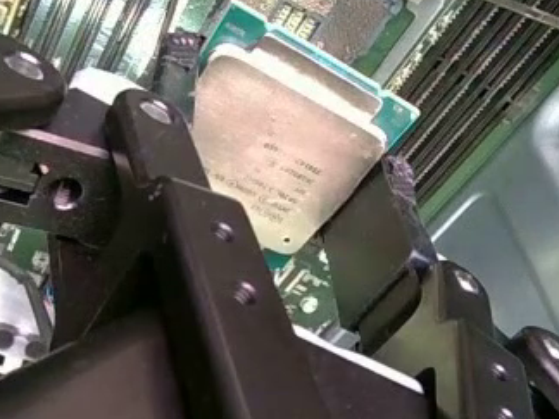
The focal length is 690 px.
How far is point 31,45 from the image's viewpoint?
0.733ft

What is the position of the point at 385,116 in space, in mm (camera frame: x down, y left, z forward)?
(-20, -23, 151)

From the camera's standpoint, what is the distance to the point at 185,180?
10.1 centimetres

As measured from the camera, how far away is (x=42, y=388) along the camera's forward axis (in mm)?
64

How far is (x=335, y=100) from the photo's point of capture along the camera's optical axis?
14.7 centimetres

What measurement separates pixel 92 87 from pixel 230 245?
54mm

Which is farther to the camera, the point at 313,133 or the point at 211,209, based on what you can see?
the point at 313,133

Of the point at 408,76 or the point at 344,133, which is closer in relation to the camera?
the point at 344,133

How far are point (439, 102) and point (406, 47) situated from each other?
24mm

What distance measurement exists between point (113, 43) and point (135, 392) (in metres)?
0.175

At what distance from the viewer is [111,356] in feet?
0.239

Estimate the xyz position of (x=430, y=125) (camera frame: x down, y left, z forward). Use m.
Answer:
(-0.029, -0.053, 0.248)

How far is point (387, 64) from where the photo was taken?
235 mm

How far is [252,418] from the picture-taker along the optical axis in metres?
0.065

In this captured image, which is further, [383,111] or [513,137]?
[513,137]

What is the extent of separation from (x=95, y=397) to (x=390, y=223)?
90 millimetres

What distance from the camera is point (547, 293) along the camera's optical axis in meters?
0.210

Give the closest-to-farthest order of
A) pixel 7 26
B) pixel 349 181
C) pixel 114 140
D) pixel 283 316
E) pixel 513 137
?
pixel 283 316 → pixel 114 140 → pixel 349 181 → pixel 7 26 → pixel 513 137

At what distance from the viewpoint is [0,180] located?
102mm

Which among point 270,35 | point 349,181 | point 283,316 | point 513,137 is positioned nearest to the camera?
point 283,316

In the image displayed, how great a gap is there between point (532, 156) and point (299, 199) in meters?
0.119

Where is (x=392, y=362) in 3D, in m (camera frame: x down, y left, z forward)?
(0.027, -0.019, 0.118)

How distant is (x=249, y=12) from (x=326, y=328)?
198 mm
